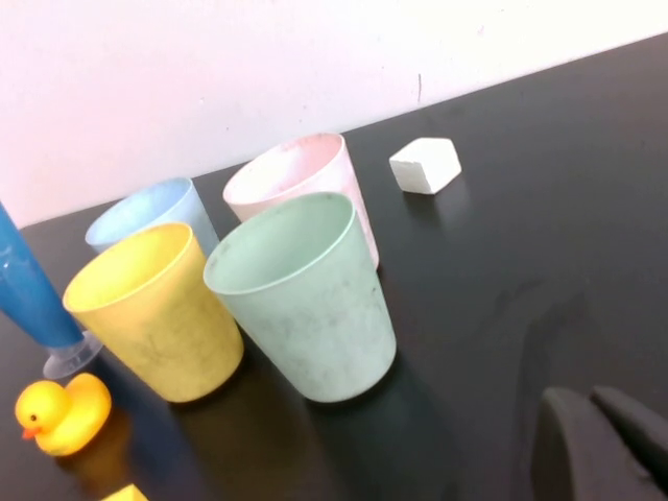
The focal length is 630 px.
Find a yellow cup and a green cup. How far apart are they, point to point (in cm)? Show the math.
Yellow cup: pixel (142, 296), depth: about 29.1 cm
Green cup: pixel (297, 286), depth: about 24.0 cm
Difference across the image: about 7.4 cm
Depth difference = 29.1 - 24.0 = 5.1 cm
Distance = sqrt(difference across the image^2 + depth difference^2) = sqrt(7.4^2 + 5.1^2) = 9.0 cm
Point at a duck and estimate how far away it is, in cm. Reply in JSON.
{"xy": [64, 418], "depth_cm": 35.0}
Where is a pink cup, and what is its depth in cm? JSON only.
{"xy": [282, 169], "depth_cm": 42.8}
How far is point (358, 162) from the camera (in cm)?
49.2
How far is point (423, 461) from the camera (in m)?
0.244
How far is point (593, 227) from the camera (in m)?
0.312
